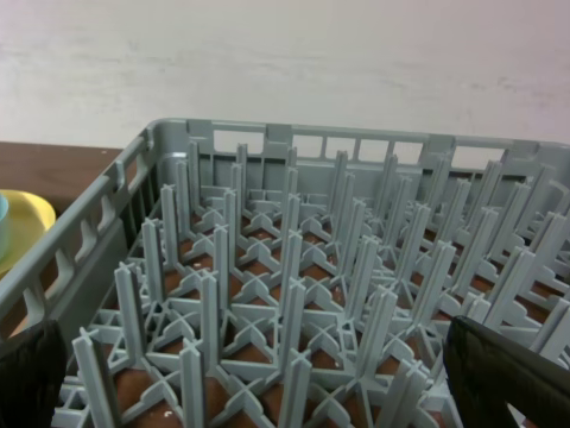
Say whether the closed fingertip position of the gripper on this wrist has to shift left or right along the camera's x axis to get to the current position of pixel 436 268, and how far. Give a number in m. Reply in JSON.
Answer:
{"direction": "right", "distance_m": 0.121}

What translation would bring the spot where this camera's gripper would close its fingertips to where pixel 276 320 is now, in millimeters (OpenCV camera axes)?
(2, 49, 210)

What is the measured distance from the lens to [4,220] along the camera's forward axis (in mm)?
332

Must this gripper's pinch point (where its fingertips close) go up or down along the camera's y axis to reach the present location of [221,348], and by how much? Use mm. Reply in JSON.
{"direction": "down", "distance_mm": 61}

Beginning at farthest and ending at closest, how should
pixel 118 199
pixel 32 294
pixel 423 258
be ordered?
pixel 423 258 > pixel 118 199 > pixel 32 294

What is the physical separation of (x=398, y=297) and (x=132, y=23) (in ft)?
1.595

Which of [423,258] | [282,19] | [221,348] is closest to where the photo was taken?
[221,348]

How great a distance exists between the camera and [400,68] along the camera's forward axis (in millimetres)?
554

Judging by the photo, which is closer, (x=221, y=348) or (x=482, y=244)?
(x=221, y=348)

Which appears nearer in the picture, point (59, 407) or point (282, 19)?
point (59, 407)

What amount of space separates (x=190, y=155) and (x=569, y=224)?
1.236 feet

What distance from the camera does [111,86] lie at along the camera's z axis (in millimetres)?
551

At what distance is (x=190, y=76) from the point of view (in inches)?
21.58

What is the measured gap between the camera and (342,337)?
0.298 meters

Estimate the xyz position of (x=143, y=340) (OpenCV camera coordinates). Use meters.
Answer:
(-0.099, 0.088, 0.259)

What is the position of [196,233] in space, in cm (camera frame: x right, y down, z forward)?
(-9.5, 2.1, 40.4)

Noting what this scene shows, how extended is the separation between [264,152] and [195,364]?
0.293 metres

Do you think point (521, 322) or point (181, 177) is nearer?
point (521, 322)

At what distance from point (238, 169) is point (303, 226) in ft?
0.311

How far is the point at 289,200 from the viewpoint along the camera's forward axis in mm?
351

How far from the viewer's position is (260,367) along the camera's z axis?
0.265 metres

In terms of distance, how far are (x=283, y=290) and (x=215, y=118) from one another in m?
0.359

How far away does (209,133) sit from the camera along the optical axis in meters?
0.445

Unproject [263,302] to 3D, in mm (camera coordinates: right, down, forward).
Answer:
(-20, 76, 333)

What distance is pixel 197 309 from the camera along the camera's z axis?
0.308m

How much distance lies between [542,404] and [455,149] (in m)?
0.428

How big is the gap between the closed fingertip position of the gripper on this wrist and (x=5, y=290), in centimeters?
16.5
